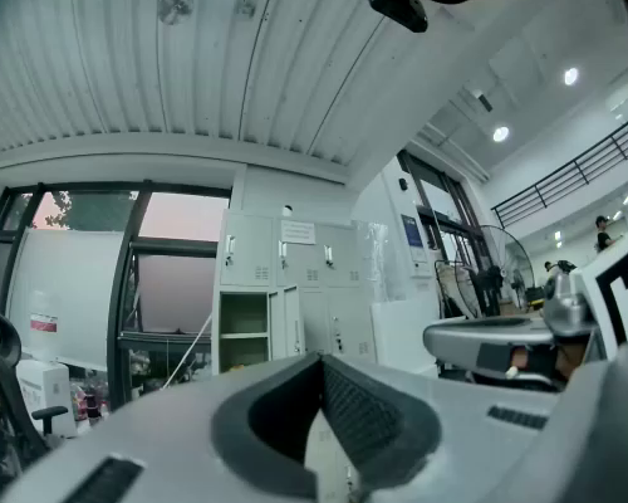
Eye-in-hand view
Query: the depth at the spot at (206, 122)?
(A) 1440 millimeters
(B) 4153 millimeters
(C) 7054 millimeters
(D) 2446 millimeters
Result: A
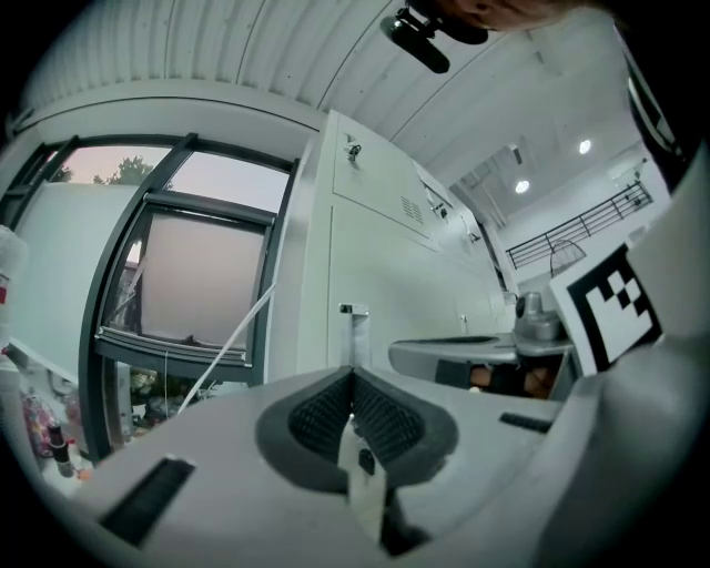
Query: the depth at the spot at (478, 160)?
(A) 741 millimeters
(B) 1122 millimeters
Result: B
